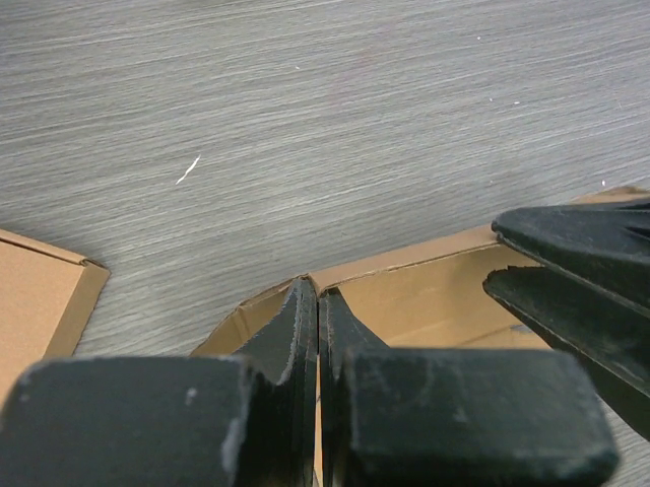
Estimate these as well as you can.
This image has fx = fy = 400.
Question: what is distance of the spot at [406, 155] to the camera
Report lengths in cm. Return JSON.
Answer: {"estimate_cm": 29.0}

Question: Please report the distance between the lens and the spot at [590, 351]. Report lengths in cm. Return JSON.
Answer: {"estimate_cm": 12.8}

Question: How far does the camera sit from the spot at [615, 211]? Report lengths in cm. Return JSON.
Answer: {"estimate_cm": 13.2}

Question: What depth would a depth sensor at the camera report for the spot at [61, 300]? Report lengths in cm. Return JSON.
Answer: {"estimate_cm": 21.3}

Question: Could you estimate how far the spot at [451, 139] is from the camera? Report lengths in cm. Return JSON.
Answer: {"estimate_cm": 29.8}

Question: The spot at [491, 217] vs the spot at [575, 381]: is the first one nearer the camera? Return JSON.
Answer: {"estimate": false}

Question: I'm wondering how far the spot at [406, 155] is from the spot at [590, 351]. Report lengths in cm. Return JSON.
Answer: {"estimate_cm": 19.3}

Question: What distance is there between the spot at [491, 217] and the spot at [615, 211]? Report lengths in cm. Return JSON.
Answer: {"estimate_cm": 15.6}

